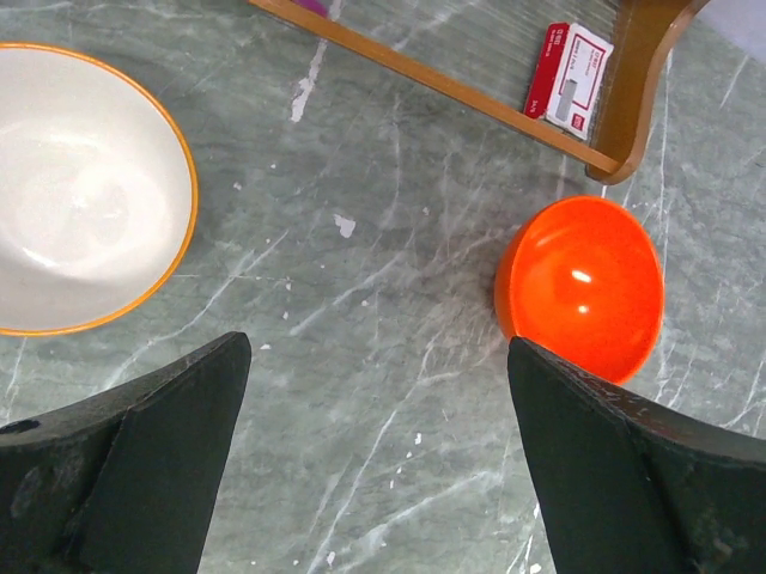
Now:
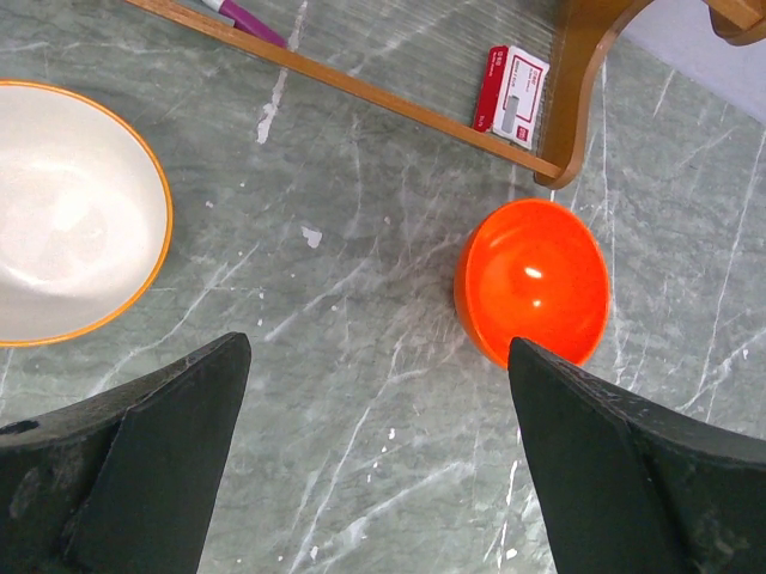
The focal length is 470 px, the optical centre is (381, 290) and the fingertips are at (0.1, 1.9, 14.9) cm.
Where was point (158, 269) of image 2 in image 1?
[182, 255]
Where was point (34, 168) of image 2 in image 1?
[53, 140]
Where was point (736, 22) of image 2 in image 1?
out of view
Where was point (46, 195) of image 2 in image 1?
[65, 170]
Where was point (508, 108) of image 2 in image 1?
[564, 93]
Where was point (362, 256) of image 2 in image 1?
[397, 249]
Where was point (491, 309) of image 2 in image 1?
[533, 313]
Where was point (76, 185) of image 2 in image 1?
[97, 161]
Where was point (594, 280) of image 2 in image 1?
[646, 287]
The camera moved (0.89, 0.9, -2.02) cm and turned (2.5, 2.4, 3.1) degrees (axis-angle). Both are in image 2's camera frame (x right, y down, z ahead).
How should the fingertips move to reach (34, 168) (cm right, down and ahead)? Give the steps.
In image 1: (53, 140)
Lens distortion: small
With the camera's turn undone = (53, 140) rotated by (-2.5, -2.4, -3.1) degrees = (20, 177)
Parallax in x = 20 - 34 = -14 px
Pixels from centre = 20 - 381 = -361 px
Depth = (focal length * move right - pixels from centre * move ahead) / parallax = (470 * 0.89 - (-361) * (-2.02)) / (-14) = (418.3 - 729.22) / (-14) = -310.92 / (-14) = 22.2 cm
Right of the camera: about -16.7 cm
Down from the camera: about -5.9 cm
From the fingertips = (right, down, depth) - fingertips = (-16.7, -5.9, 22.2) - (0.1, 1.9, 14.9) = (-16.8, -7.8, 7.3) cm
If I closed now, would that point be between the fingertips? no
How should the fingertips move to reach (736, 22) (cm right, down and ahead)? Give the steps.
In image 1: out of view, so can't triangulate
Estimated depth: about 22.9 cm
Right of the camera: about 17.5 cm
Down from the camera: about -13.2 cm
From the fingertips = (right, down, depth) - fingertips = (17.5, -13.2, 22.9) - (0.1, 1.9, 14.9) = (17.4, -15.1, 8.0) cm
If I closed now, would that point be between the fingertips? no
